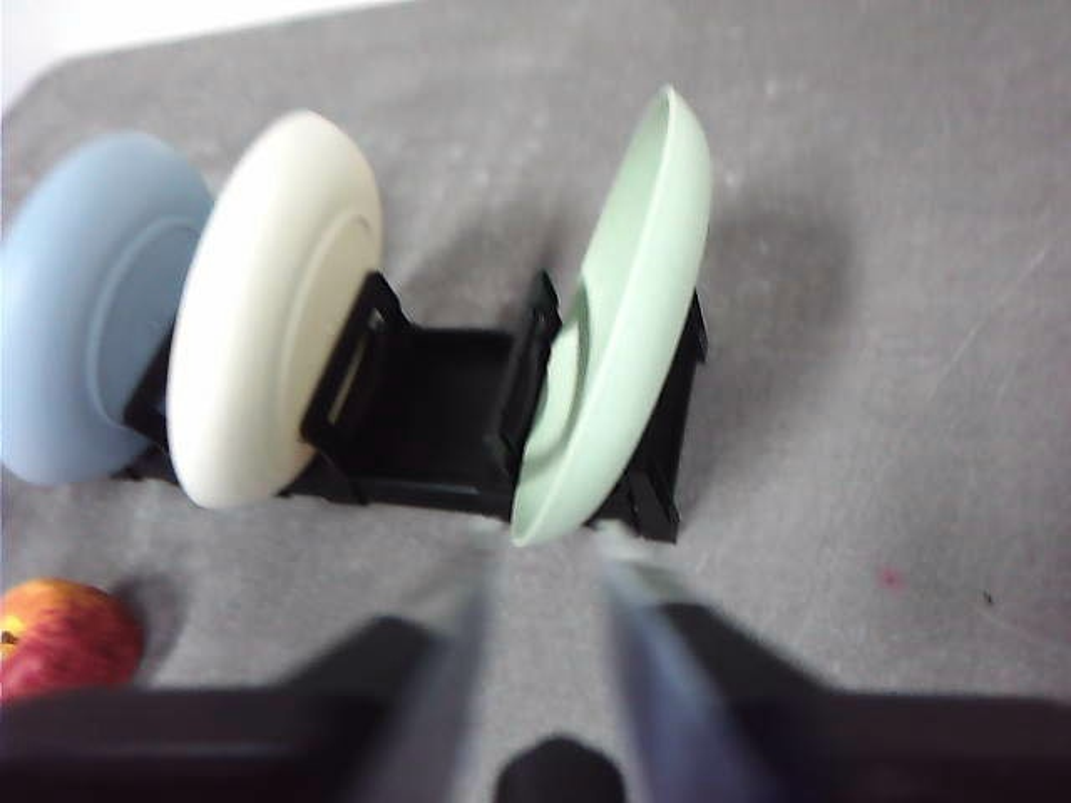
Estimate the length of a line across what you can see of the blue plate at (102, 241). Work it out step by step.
Actual size: about 19.1 cm
Edge pixels: (38, 482), (132, 133)
Apparent size = sqrt((132 - 38)^2 + (482 - 133)^2) = 361 px
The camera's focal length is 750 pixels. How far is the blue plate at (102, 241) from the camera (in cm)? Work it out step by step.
Depth = focal length * actual size / apparent size = 750 * 19.1 / 361 = 39.7 cm
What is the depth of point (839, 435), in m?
0.37
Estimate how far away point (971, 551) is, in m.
0.32
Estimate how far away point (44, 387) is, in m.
0.36
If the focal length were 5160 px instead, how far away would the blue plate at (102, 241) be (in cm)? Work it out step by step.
Depth = focal length * actual size / apparent size = 5160 * 19.1 / 361 = 273.0 cm
